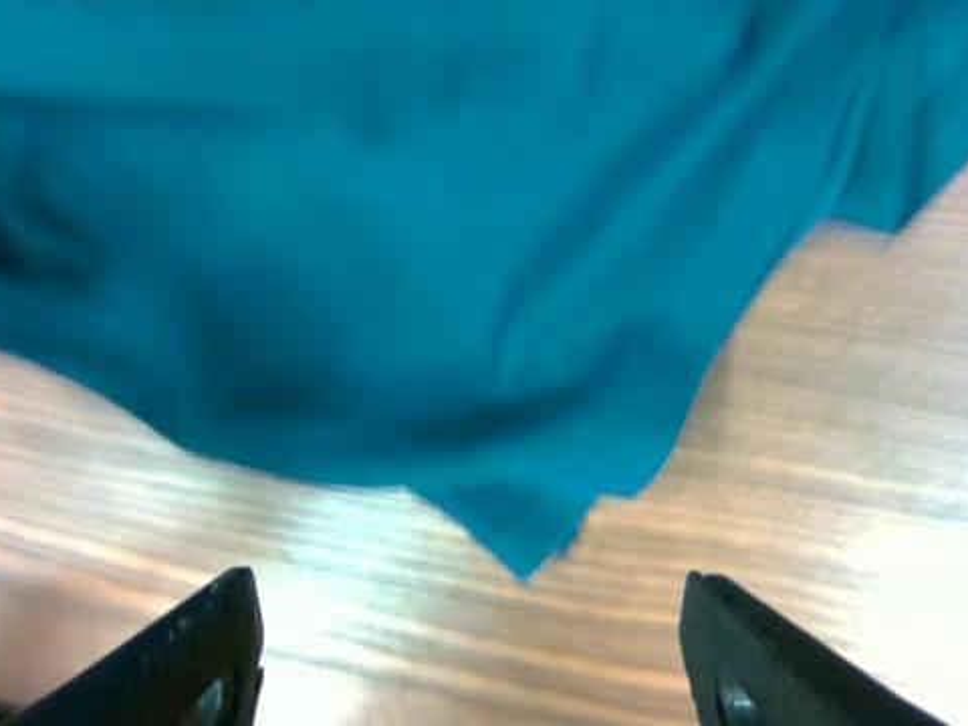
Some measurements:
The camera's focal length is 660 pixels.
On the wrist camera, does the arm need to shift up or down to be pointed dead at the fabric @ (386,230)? up
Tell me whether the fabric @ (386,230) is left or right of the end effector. left
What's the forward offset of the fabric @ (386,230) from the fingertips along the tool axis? roughly 7.2 inches
